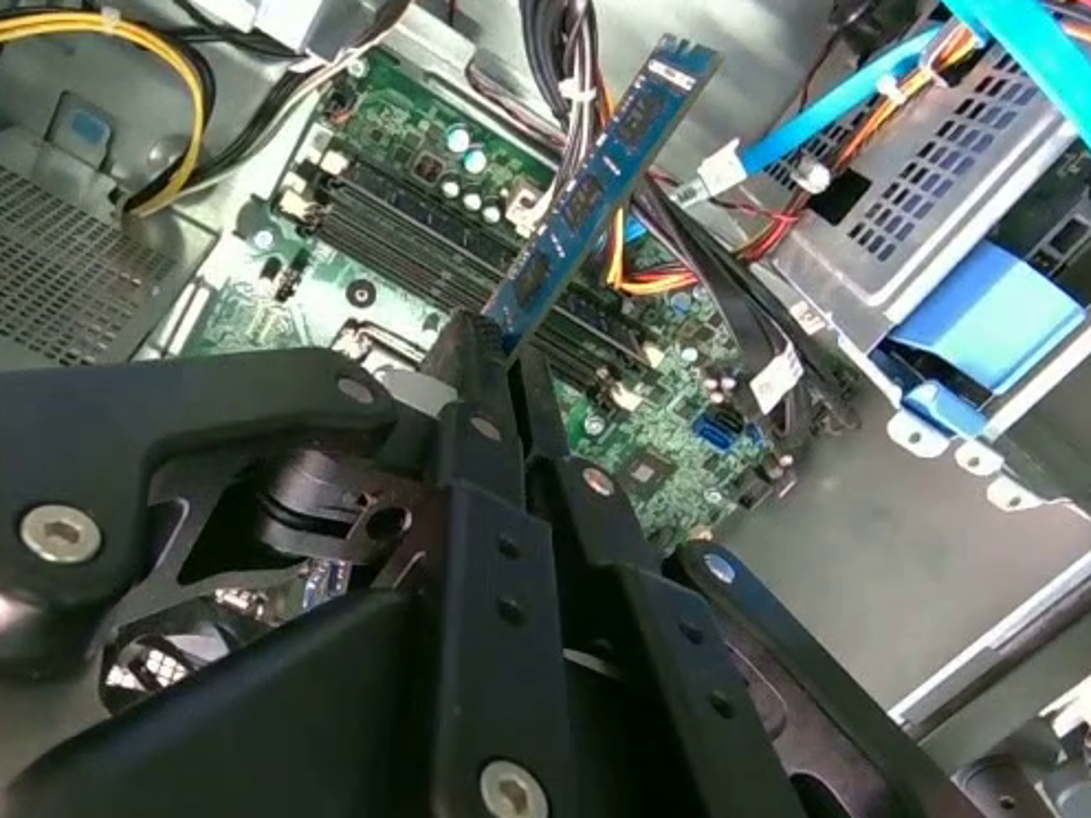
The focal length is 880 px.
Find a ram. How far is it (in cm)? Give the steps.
Location: (610, 172)
Edges: (503, 331), (694, 44)
Size in pixels = √((694 − 503)² + (331 − 44)²) = 345 px
Real size ≈ 6.0 cm
Distance from the camera = focal length × real size / size in pixels = 880 × 6.0 / 345 = 15.3 cm
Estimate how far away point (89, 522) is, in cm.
7.5
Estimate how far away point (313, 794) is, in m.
0.07
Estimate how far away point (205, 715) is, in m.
0.07
